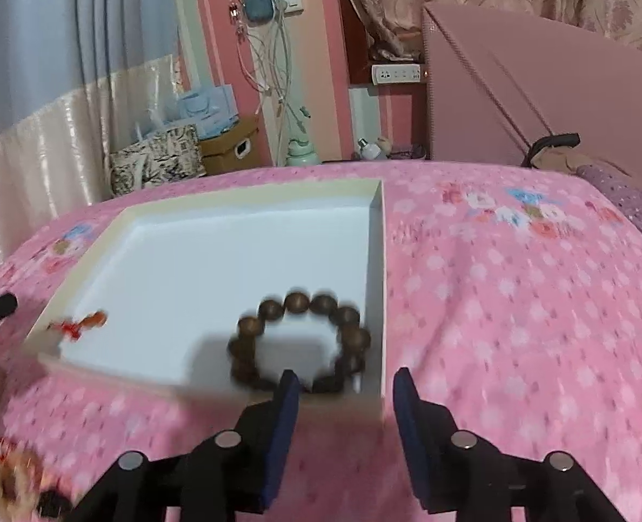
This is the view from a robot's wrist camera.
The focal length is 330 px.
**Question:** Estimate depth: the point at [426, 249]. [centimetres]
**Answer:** 27.3 cm

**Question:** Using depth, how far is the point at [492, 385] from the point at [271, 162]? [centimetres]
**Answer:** 108.6 cm

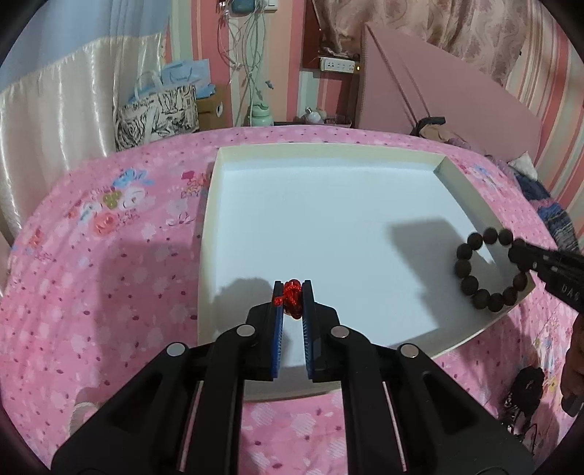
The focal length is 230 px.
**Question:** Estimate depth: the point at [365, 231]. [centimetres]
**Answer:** 20.9 cm

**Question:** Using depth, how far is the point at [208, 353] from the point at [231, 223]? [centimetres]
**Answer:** 14.9 cm

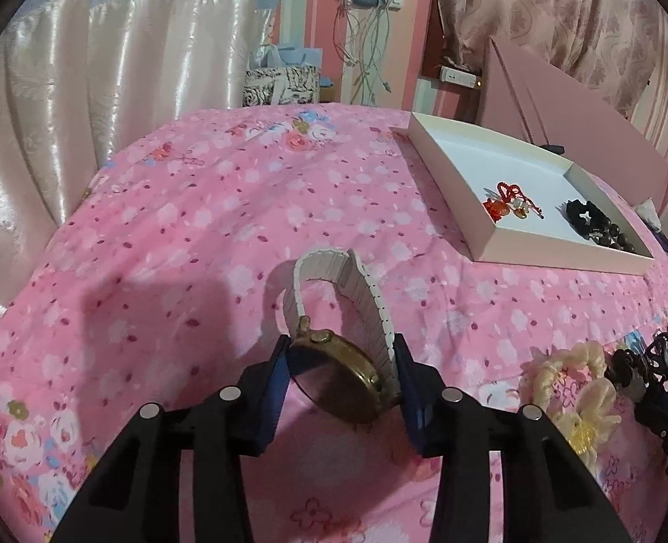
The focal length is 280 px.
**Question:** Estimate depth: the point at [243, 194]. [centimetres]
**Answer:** 19.7 cm

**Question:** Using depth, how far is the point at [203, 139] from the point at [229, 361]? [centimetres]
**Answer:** 27.0 cm

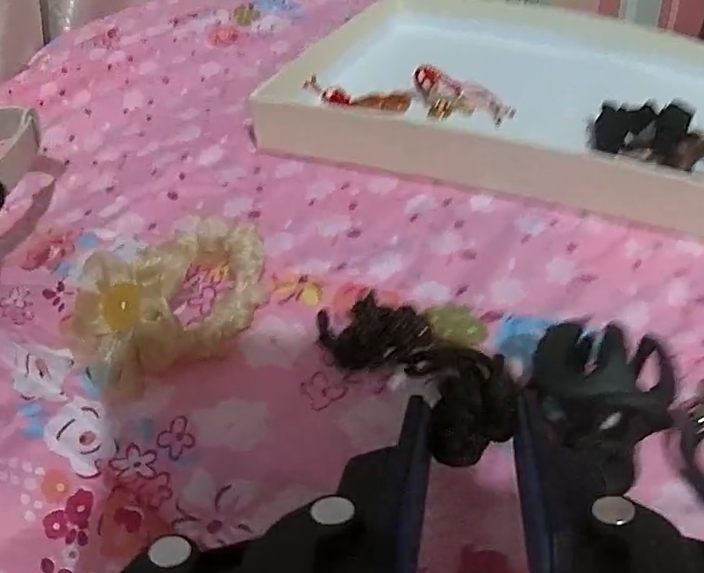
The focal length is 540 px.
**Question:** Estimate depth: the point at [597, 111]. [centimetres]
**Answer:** 31.7 cm

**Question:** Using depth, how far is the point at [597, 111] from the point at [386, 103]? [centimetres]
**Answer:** 14.0 cm

